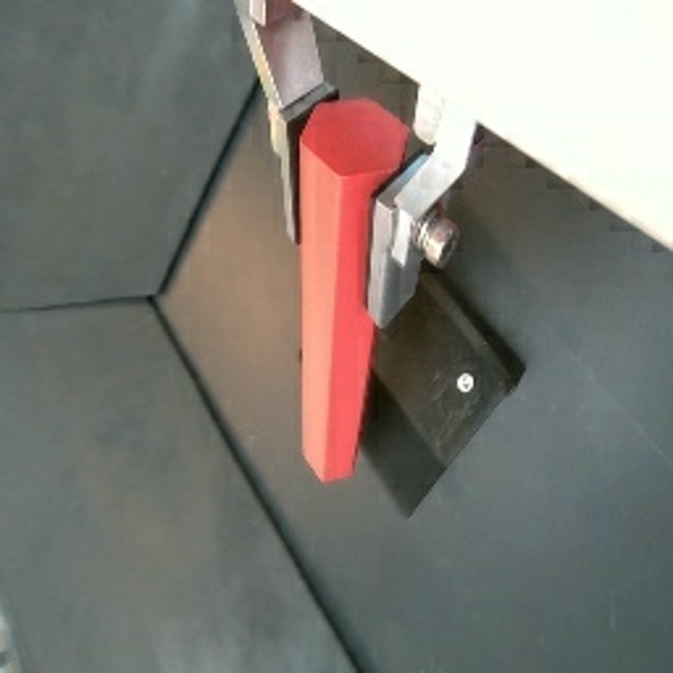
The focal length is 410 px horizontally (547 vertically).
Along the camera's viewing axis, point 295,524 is 36.9 cm out.
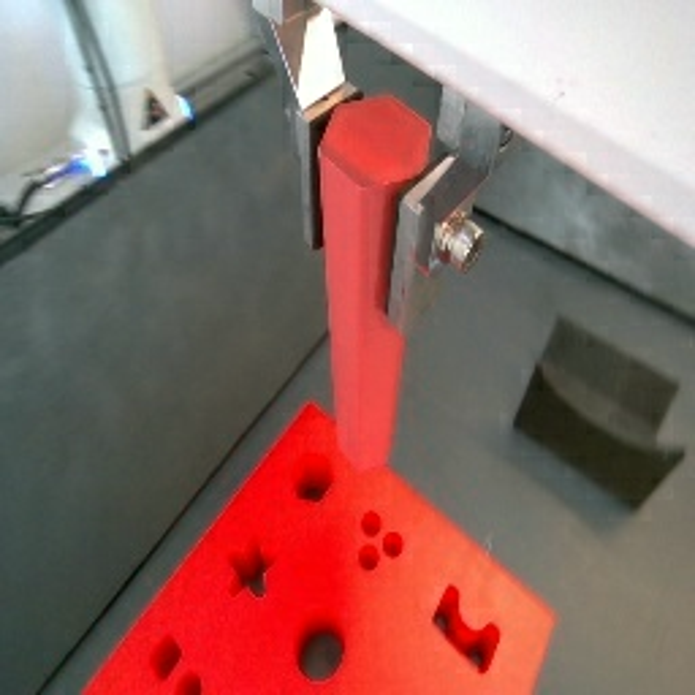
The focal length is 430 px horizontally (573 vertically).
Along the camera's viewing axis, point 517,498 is 39.3 cm out.
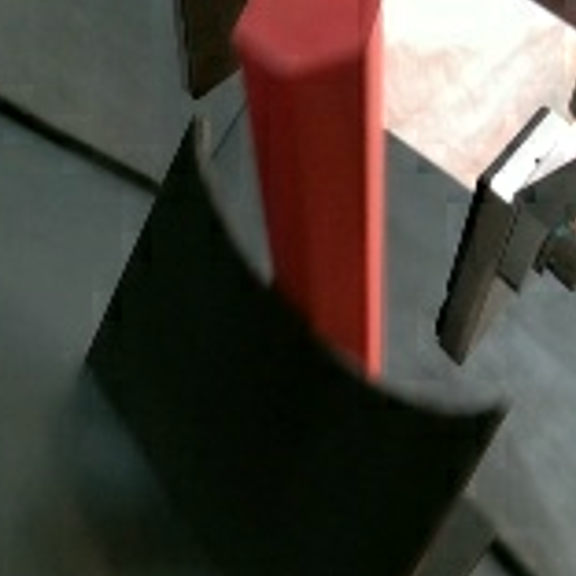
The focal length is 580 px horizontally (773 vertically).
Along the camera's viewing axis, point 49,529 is 13.2 cm out.
